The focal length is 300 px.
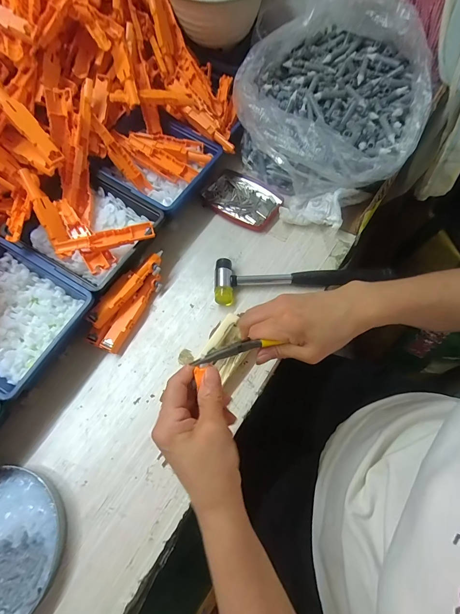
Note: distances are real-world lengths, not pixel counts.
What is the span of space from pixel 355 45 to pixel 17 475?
73.8 centimetres

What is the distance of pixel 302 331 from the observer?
254mm

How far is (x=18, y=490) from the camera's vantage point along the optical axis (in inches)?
12.34

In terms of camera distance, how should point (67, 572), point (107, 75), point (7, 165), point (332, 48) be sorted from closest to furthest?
point (67, 572) → point (7, 165) → point (107, 75) → point (332, 48)

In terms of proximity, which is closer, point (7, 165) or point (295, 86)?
point (7, 165)

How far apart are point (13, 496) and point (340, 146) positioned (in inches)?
22.13

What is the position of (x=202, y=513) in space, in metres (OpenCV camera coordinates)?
(-0.020, 0.145, 0.211)

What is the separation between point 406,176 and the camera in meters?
0.477

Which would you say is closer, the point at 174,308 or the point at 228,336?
the point at 228,336

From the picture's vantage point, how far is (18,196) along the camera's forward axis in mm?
390

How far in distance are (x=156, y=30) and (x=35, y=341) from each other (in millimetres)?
498

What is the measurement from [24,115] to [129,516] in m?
0.469

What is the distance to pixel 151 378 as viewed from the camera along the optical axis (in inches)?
14.53

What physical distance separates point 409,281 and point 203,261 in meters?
0.261

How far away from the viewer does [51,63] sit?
0.400 m

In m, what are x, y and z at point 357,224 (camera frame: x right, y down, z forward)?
(0.186, -0.120, 0.436)

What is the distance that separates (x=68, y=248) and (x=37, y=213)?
0.068 meters

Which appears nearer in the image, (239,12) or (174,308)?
(174,308)

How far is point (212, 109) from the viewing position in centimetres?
47.8

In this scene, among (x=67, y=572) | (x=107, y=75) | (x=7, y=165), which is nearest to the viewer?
(x=67, y=572)

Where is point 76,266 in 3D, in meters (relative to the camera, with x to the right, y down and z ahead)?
(-0.205, -0.054, 0.398)

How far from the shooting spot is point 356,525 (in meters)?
0.297

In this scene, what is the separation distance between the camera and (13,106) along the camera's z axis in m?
0.355
